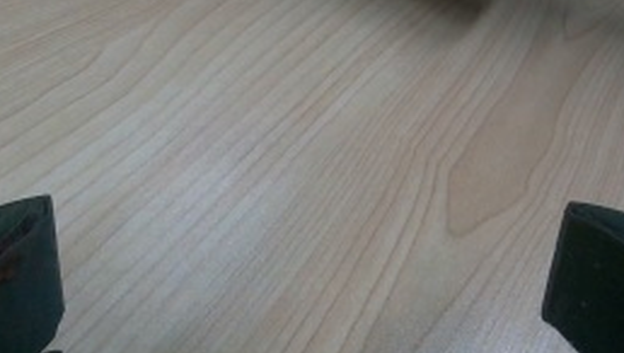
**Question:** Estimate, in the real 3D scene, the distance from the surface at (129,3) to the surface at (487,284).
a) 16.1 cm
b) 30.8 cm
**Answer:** a

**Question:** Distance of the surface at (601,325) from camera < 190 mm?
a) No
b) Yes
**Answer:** b

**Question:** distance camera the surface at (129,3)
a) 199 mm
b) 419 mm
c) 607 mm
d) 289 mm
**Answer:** a

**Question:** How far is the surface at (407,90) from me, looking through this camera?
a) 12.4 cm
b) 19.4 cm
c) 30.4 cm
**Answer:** b

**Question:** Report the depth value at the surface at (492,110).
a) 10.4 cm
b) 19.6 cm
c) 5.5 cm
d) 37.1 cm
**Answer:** b

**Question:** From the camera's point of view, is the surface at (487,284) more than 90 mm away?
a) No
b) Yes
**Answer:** b

